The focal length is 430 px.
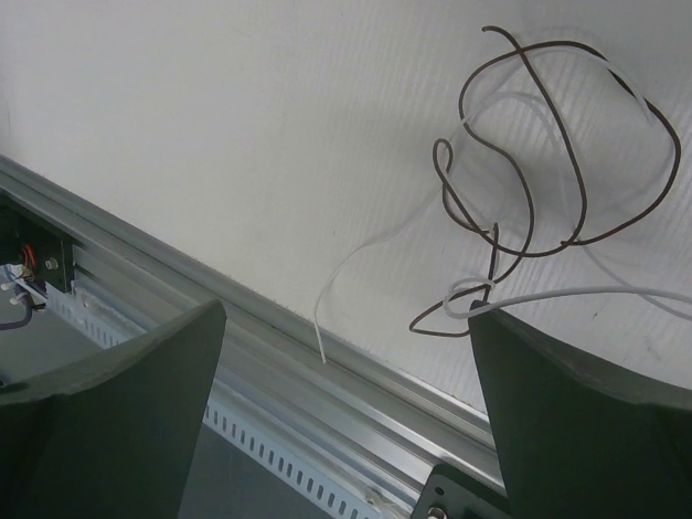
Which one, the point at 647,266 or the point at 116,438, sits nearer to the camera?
the point at 116,438

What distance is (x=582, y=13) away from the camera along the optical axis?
0.608 ft

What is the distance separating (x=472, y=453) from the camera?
0.27m

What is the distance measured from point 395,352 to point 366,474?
0.364 feet

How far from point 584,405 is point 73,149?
0.45 m

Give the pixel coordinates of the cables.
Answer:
(494, 232)

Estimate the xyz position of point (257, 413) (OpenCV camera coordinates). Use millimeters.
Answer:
(-75, 132, 367)

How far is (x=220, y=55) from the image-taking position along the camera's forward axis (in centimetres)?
28.5

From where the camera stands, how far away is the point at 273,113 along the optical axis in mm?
276

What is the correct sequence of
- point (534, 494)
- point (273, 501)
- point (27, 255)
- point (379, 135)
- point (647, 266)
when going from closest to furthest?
point (534, 494), point (647, 266), point (379, 135), point (273, 501), point (27, 255)

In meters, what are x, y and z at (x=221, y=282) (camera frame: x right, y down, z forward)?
(-0.100, 0.018, 0.350)

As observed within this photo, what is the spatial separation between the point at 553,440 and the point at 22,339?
27.14 inches

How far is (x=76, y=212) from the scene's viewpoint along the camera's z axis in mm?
428

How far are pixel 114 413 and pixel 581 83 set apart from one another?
21.6 centimetres

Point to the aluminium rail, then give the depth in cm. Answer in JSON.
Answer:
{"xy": [268, 326], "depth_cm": 33.7}

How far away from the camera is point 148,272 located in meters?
0.39

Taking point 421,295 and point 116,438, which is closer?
point 116,438

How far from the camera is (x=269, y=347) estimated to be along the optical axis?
1.119 ft

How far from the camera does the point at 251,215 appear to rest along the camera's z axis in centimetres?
31.1
